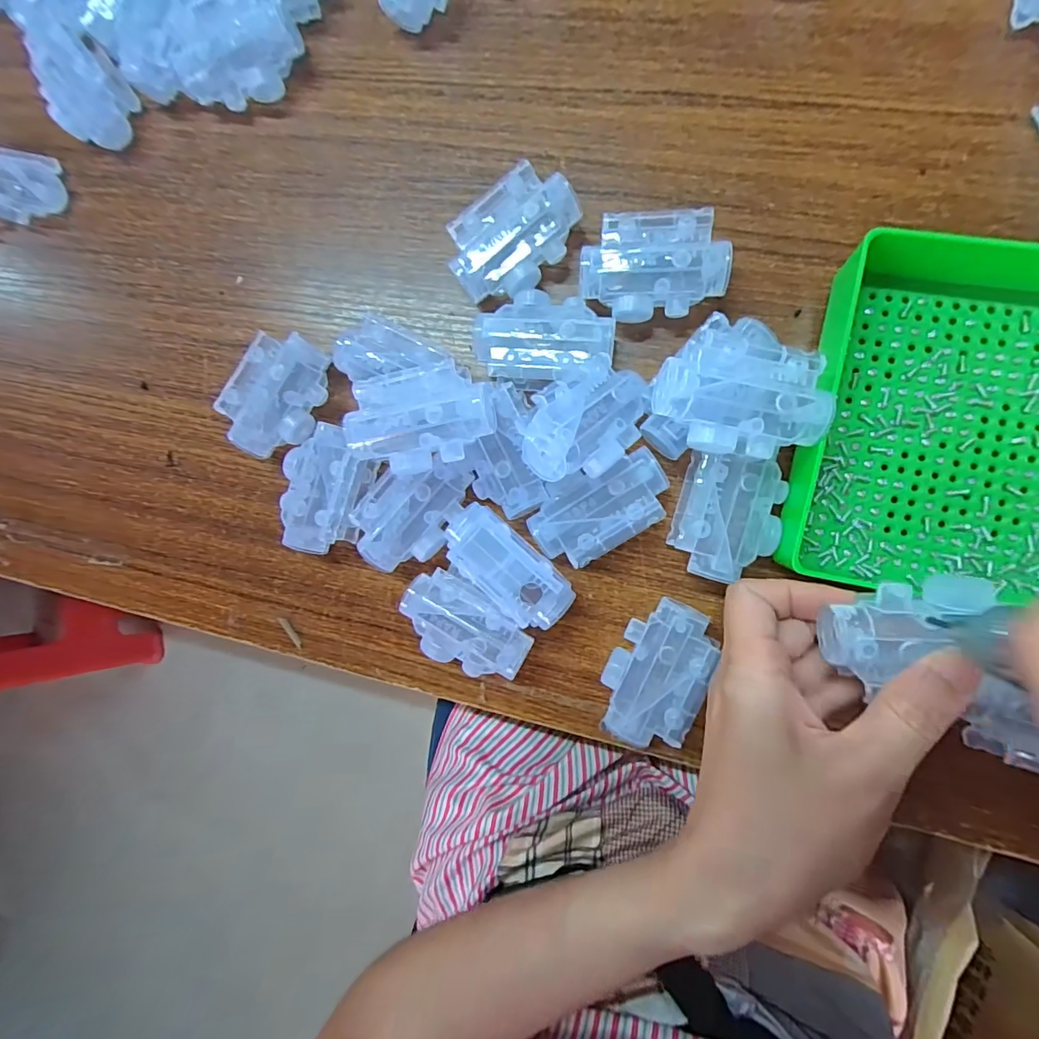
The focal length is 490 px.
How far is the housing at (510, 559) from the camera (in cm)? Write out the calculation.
Edge pixels: (452, 520), (561, 617)
True span ≈ 7.1 cm
Span in pixels = √((561 − 452)² + (617 − 520)²) = 146 px
Distance from the camera = focal length × true span ÷ span in pixels = 490 × 7.1 ÷ 146 = 23.8 cm
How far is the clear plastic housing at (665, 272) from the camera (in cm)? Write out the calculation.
Edge pixels: (579, 266), (731, 266)
True span ≈ 7.5 cm
Span in pixels = 731 − 579 = 152 px
Distance from the camera = focal length × true span ÷ span in pixels = 490 × 7.5 ÷ 152 = 24.2 cm
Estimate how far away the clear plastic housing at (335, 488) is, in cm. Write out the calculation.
Edge pixels: (322, 422), (322, 555)
True span ≈ 7.3 cm
Span in pixels = 555 − 422 = 133 px
Distance from the camera = focal length × true span ÷ span in pixels = 490 × 7.3 ÷ 133 = 26.9 cm
